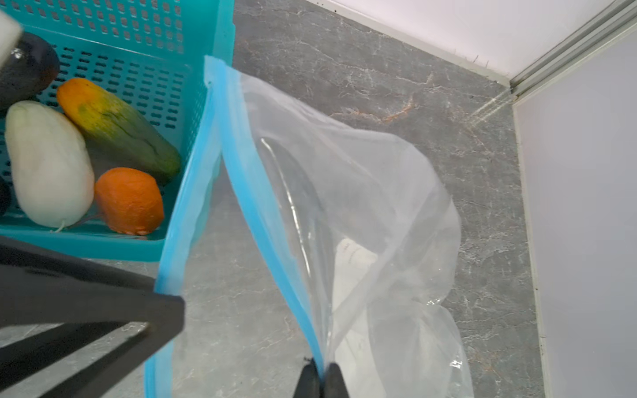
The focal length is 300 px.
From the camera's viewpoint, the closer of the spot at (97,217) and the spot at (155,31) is the spot at (97,217).
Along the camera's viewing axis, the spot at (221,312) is 295mm out.
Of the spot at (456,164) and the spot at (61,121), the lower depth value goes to the spot at (61,121).
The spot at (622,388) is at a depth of 355mm.
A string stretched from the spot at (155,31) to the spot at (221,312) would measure 286mm.
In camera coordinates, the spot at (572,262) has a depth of 433mm.
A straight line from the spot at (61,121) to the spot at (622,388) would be 664mm long.
